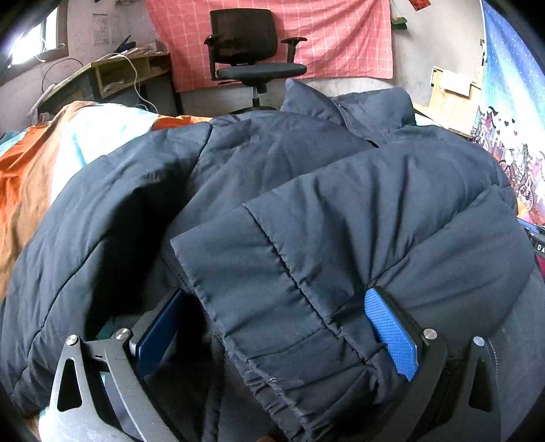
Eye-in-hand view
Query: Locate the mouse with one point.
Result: mouse not found
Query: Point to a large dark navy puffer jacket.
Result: x=259, y=177
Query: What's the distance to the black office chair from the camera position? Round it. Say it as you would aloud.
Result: one hundred four centimetres
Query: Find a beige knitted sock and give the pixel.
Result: can't see any beige knitted sock
